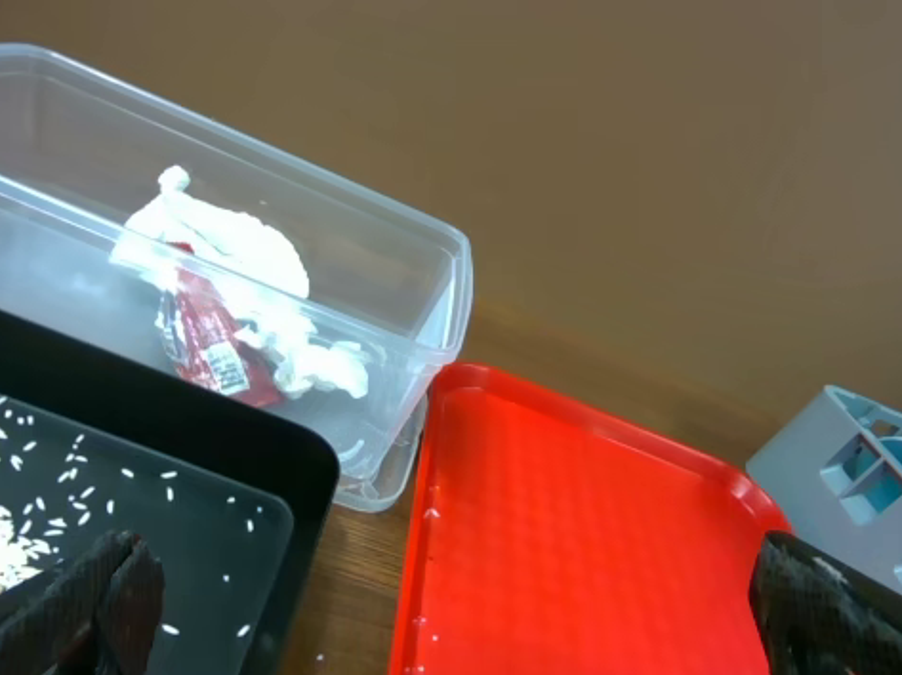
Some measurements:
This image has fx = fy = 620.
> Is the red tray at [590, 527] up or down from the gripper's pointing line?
down
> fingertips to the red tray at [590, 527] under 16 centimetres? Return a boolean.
false
